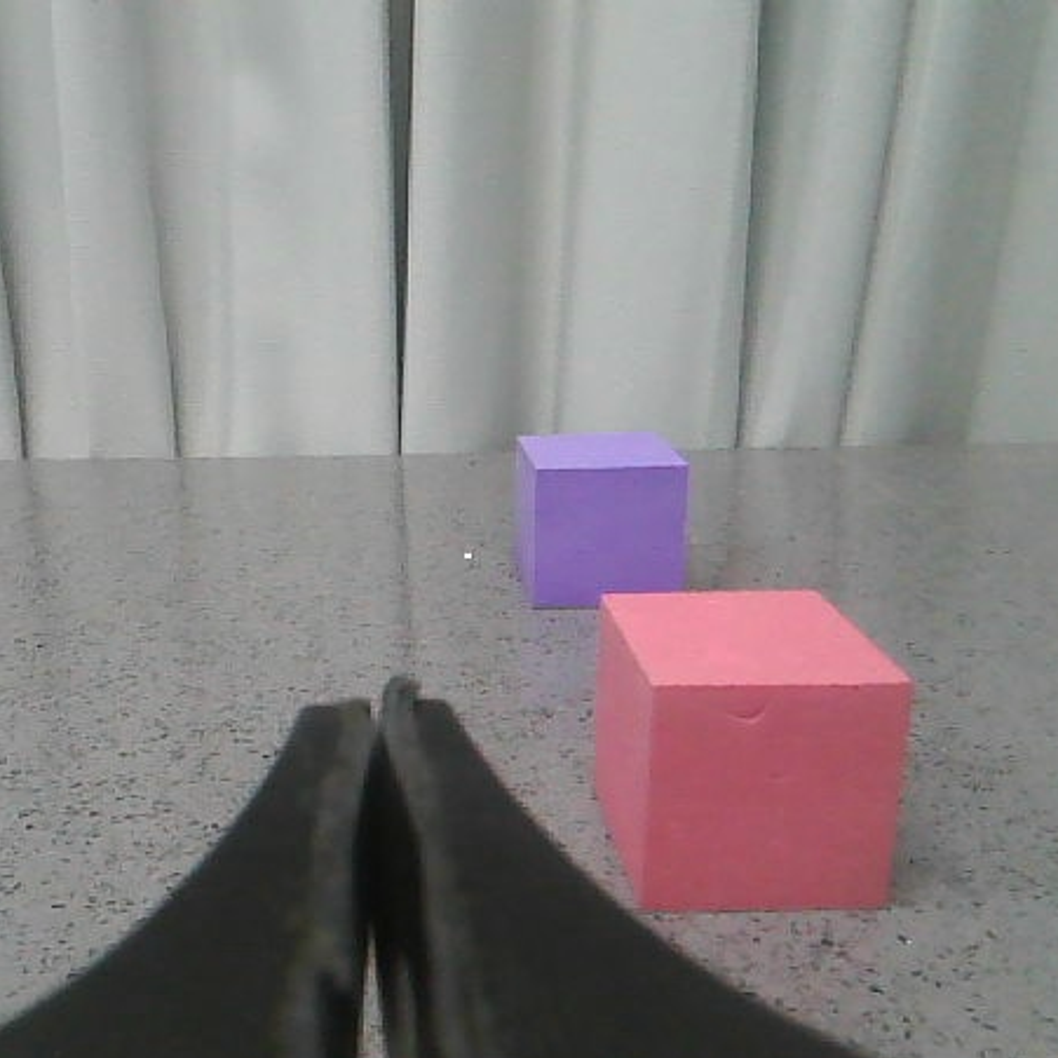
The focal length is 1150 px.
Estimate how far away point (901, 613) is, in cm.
45.6
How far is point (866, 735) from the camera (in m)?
0.265
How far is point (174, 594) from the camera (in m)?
0.498
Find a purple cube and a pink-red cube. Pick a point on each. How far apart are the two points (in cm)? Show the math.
Purple cube: pixel (601, 517), depth ≈ 45.9 cm
Pink-red cube: pixel (749, 742), depth ≈ 26.7 cm
Difference in the image plane ≈ 5.1 cm
Depth difference = 45.9 - 26.7 = 19.2 cm
Total distance = sqrt(difference in the image plane^2 + depth difference^2) = sqrt(5.1^2 + 19.2^2) = 19.9 cm
